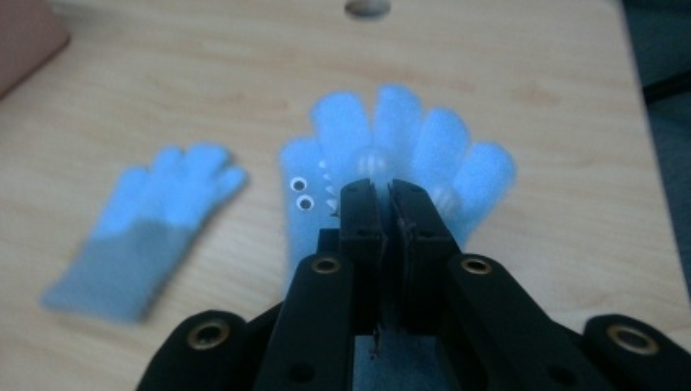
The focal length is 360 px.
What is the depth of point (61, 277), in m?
0.20
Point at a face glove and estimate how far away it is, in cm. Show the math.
Location: (167, 197)
Edges: (82, 311), (209, 144)
Apparent size = √((209 − 82)² + (311 − 144)²) = 210 px
True size ≈ 13.0 cm
Depth = focal length × true size ÷ apparent size = 360 × 13.0 ÷ 210 = 22.3 cm
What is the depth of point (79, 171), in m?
0.26
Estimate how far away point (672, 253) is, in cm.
21.0
